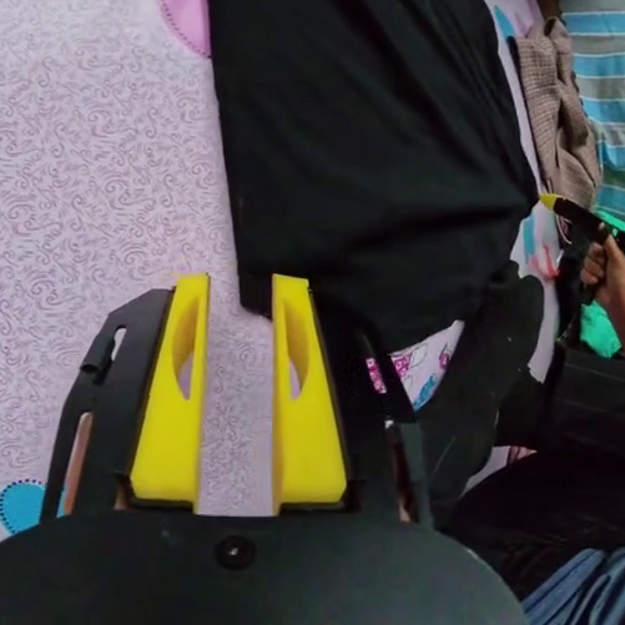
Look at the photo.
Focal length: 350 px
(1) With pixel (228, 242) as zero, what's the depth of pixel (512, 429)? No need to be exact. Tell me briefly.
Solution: Approximately 8 inches.
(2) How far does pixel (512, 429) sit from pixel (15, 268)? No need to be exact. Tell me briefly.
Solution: About 18 inches apart.
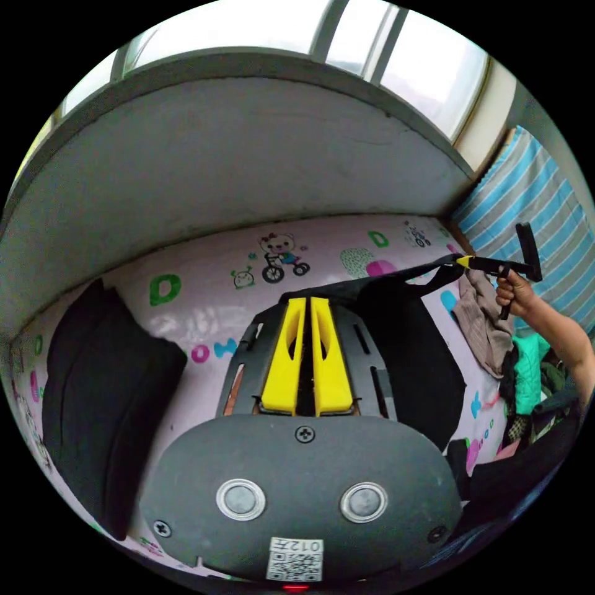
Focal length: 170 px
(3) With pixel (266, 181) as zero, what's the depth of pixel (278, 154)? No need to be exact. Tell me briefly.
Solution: Approximately -2 inches.
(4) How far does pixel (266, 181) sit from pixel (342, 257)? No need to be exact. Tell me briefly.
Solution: About 11 inches apart.
